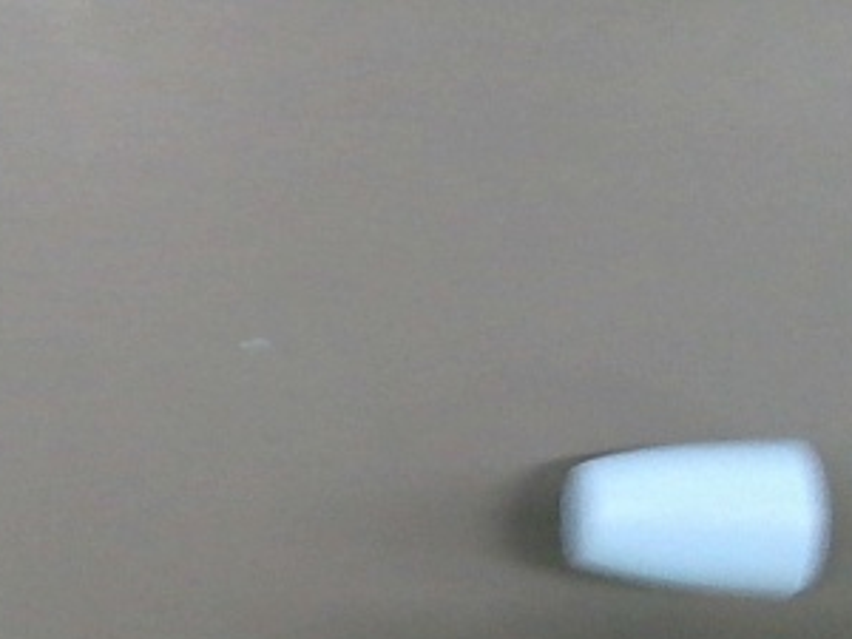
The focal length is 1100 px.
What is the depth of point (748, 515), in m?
0.52
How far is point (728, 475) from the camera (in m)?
0.53
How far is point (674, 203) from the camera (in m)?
0.56
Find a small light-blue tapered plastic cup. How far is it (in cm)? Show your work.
Pixel: (725, 518)
Edges: (560, 519), (830, 519)
Size in the image = 830 - 560 = 270 px
Physical size: about 12.6 cm
Depth = focal length * physical size / size in the image = 1100 * 12.6 / 270 = 51.3 cm
